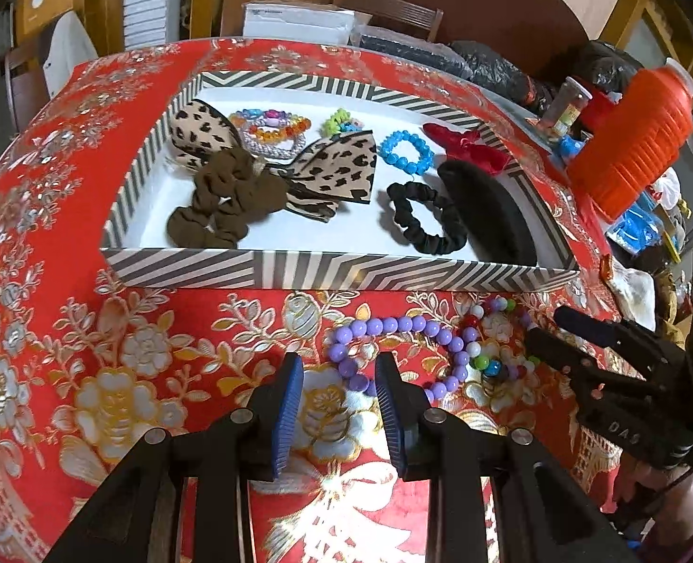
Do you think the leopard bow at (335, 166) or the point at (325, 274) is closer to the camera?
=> The point at (325, 274).
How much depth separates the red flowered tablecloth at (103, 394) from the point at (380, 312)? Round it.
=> 7 centimetres.
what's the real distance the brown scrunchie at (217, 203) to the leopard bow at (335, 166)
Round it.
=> 8 centimetres.
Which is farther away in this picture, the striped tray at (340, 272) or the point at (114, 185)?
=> The point at (114, 185).
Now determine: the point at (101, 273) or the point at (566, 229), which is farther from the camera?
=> The point at (566, 229).
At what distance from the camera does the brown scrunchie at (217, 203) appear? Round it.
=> 14 centimetres.
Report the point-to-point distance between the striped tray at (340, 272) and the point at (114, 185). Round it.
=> 19 centimetres.
